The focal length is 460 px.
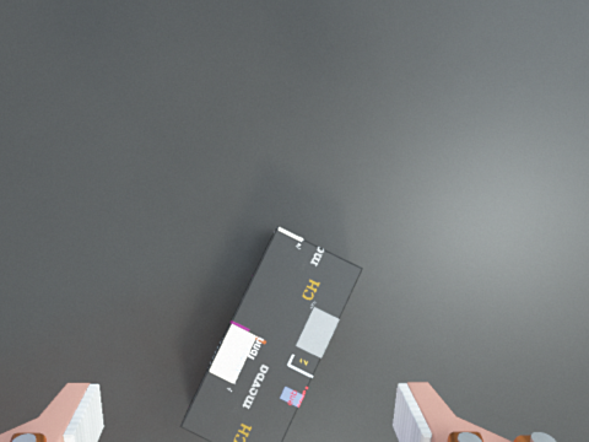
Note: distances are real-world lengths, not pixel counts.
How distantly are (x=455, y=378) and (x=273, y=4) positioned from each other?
20.3 centimetres

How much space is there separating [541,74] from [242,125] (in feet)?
0.500

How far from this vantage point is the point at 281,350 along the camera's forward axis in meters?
0.191

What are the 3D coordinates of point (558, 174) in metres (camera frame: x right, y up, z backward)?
(0.129, 0.023, -0.237)

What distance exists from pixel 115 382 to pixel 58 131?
0.123 metres

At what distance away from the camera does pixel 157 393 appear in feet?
0.691

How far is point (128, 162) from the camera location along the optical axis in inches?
8.58

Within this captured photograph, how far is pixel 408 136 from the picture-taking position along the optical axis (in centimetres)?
23.2

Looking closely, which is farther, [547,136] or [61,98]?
[547,136]

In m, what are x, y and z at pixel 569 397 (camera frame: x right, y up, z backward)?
(0.130, -0.083, -0.228)

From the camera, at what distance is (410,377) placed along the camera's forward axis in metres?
0.222

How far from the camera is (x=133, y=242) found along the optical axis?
8.47 inches

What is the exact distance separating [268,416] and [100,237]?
4.43 inches

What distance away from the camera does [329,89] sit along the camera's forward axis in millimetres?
230

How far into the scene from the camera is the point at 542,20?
243 millimetres

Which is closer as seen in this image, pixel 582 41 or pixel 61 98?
pixel 61 98
